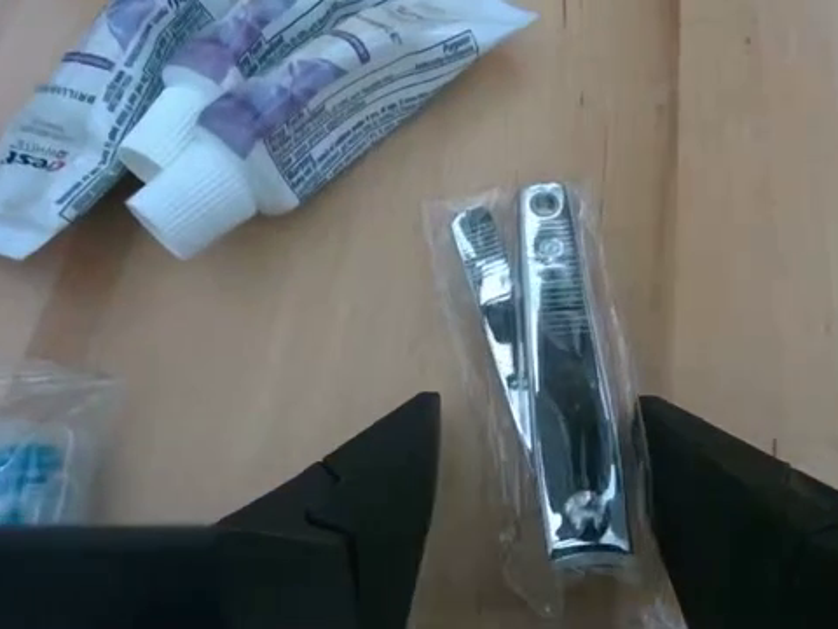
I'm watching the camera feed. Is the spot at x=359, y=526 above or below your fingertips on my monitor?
below
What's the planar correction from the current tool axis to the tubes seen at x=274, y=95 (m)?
0.054 metres left; 0.058 metres up
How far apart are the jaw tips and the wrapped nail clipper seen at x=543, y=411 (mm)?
~4 millimetres
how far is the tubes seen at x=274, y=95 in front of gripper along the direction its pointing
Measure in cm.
~2.3 centimetres
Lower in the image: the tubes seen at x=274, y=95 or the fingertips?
the fingertips
